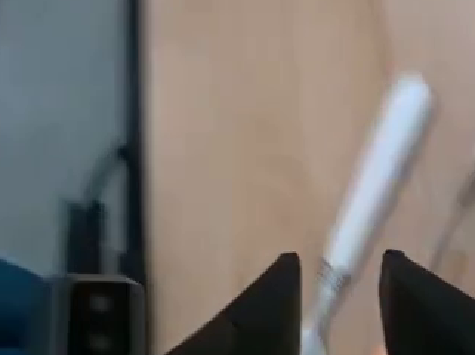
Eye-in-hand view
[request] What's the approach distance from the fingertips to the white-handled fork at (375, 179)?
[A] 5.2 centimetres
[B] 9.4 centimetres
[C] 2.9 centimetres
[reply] [B] 9.4 centimetres
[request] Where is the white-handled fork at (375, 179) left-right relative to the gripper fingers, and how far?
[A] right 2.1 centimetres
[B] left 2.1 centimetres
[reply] [A] right 2.1 centimetres
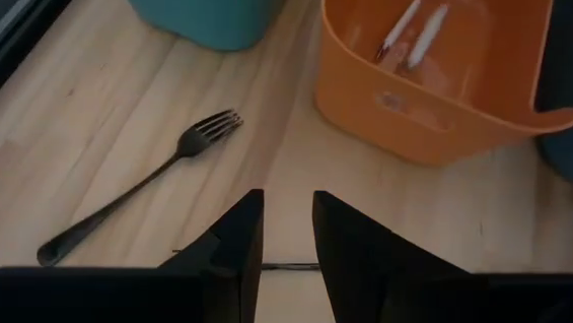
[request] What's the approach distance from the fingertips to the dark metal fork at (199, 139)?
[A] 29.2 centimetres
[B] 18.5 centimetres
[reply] [B] 18.5 centimetres
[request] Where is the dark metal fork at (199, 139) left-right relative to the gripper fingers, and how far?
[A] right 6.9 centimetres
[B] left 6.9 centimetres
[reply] [B] left 6.9 centimetres
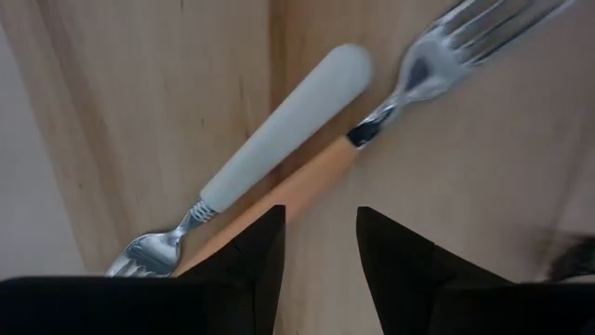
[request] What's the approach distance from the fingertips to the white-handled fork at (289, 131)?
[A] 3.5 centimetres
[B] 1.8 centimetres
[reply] [B] 1.8 centimetres
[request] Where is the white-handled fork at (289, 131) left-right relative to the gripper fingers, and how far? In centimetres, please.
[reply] left 1.4 centimetres
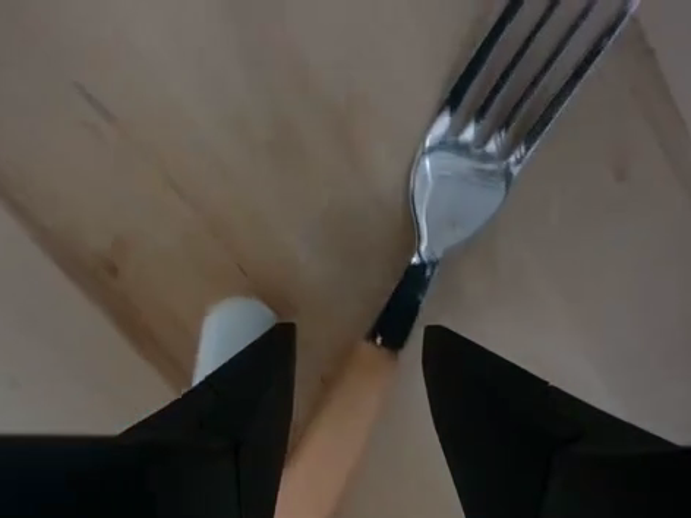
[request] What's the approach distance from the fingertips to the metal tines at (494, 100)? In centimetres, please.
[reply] 1.5 centimetres
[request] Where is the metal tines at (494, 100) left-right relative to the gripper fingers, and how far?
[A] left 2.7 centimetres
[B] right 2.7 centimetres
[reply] [B] right 2.7 centimetres
